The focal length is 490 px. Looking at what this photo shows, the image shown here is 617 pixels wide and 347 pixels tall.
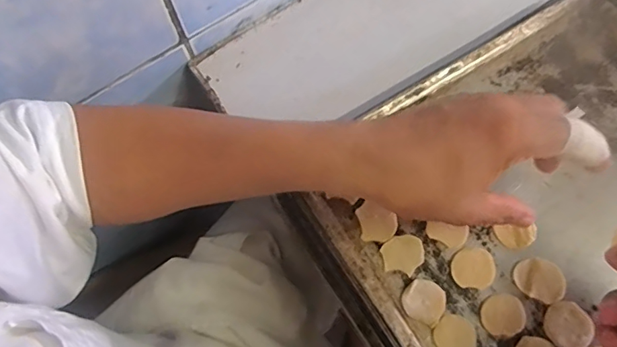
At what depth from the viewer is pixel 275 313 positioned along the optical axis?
0.520 metres

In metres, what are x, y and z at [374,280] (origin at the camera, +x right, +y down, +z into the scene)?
(0.048, 0.079, 0.359)

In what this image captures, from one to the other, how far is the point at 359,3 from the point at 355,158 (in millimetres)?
280

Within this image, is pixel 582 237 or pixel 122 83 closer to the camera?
pixel 582 237

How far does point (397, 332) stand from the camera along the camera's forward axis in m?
0.343

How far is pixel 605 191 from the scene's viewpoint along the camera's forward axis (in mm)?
379

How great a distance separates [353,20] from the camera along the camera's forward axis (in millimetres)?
510

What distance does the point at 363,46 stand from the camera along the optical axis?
0.498m

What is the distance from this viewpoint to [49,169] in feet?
1.065

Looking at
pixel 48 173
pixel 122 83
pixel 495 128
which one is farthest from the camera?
pixel 122 83

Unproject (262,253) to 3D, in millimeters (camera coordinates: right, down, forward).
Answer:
(-53, 92, 555)

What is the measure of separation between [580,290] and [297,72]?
0.314 meters

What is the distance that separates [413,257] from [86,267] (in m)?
0.252

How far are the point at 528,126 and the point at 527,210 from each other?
66mm

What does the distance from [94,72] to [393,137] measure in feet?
0.952

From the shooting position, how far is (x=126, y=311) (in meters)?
0.528

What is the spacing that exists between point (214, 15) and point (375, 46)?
16.4cm

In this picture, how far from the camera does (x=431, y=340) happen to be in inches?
13.53

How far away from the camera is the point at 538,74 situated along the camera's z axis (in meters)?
0.419

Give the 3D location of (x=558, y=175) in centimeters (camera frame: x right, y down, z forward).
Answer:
(19.8, 0.2, 38.4)

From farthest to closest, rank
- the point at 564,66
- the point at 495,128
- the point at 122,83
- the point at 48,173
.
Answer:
the point at 122,83 → the point at 564,66 → the point at 48,173 → the point at 495,128

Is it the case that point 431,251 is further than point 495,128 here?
Yes

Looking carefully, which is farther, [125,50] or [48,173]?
[125,50]
